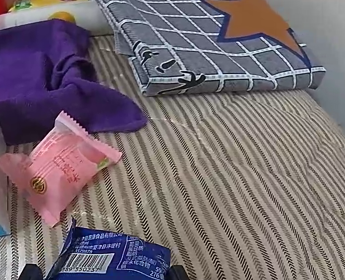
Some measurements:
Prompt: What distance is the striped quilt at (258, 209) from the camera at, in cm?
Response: roughly 18.4 centimeters

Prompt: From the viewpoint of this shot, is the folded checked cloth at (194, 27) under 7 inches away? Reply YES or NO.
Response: NO

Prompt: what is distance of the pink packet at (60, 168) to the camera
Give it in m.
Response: roughly 0.155 meters

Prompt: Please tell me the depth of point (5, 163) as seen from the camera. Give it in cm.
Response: roughly 14.6 centimeters

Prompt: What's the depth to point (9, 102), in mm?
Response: roughly 174 millimeters

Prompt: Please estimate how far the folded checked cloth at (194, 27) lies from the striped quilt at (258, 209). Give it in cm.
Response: roughly 24.0 centimeters

